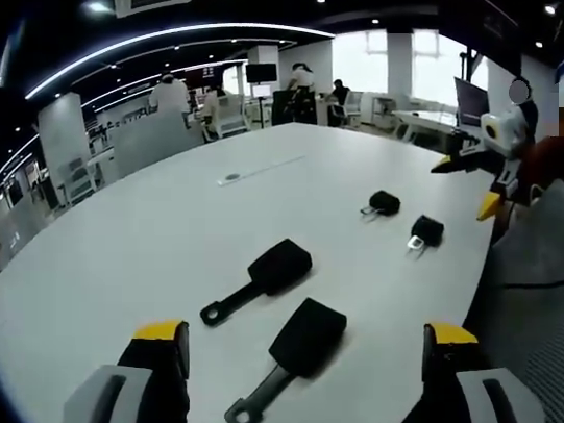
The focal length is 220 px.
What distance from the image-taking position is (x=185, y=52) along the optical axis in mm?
4703

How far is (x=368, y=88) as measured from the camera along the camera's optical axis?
4.42 meters

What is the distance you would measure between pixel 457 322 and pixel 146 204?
0.71 m

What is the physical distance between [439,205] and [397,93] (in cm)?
498.6

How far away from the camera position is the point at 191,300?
0.27 metres

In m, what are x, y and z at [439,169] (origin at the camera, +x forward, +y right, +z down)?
(0.305, 0.269, -0.076)

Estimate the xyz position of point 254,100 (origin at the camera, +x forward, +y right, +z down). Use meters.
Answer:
(4.163, -0.599, -2.302)

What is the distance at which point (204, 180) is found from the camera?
618 millimetres

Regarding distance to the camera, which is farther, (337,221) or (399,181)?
(399,181)

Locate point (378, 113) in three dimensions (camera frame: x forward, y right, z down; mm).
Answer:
(4174, 2080, -2195)

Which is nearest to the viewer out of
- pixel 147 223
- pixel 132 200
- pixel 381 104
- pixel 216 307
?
pixel 216 307

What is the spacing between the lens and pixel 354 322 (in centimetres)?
21.6

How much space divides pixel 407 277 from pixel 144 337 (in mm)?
297

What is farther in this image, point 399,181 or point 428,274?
point 399,181

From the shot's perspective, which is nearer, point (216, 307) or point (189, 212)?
point (216, 307)

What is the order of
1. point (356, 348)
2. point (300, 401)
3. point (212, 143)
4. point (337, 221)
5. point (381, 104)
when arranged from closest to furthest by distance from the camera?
point (300, 401) → point (356, 348) → point (337, 221) → point (212, 143) → point (381, 104)

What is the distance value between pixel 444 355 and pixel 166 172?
890 mm

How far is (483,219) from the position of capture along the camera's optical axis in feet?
0.68

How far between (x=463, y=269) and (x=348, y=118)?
454.0cm

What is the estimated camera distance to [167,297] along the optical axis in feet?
0.89

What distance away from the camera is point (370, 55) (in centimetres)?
402.3

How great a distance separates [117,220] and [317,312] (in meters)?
0.57

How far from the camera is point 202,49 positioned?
16.055 ft
